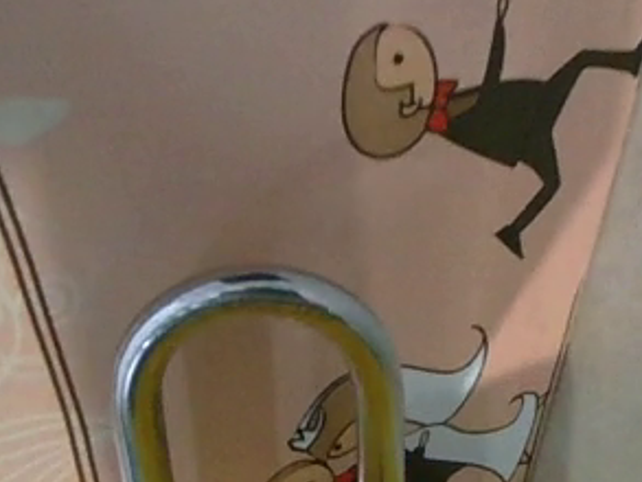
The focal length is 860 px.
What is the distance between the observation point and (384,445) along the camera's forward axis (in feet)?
0.27

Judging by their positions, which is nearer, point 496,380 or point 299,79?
point 299,79

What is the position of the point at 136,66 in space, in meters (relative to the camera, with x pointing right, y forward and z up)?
(-0.014, 0.066, 0.013)

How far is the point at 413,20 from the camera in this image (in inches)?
2.89

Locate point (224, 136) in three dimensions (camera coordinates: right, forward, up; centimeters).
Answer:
(-0.8, 7.1, 0.8)

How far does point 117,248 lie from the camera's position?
0.07 meters

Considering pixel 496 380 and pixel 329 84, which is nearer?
pixel 329 84

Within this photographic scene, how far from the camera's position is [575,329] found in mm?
100

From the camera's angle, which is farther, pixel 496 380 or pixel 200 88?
pixel 496 380

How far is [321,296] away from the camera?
3.06 inches

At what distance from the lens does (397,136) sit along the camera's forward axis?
77 millimetres

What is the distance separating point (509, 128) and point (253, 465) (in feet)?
0.14

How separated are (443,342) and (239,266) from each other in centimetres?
2.7

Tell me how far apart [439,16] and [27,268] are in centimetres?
4.0

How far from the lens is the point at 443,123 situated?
79mm

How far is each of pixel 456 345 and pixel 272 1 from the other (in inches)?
1.69

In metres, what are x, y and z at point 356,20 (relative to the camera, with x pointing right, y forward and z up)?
(0.003, 0.071, 0.018)

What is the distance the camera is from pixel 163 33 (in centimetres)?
6.6

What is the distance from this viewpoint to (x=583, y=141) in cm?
8.7

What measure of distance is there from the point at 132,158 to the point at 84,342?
0.02m
